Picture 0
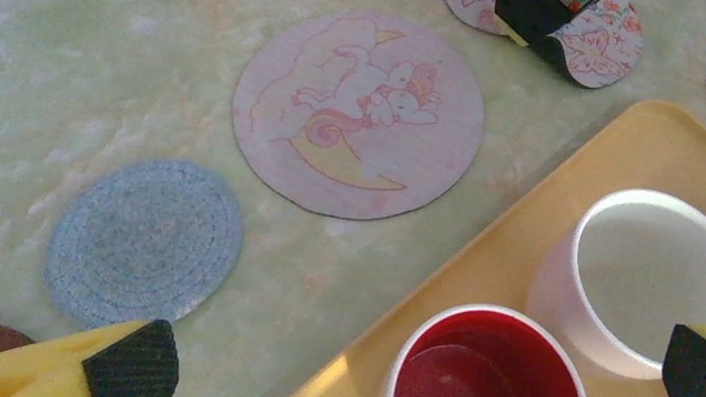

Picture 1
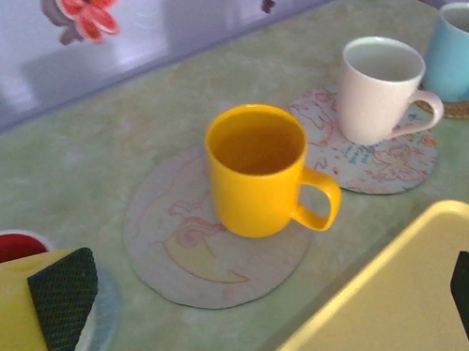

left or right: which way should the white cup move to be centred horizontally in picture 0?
left

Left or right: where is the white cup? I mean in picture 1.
right

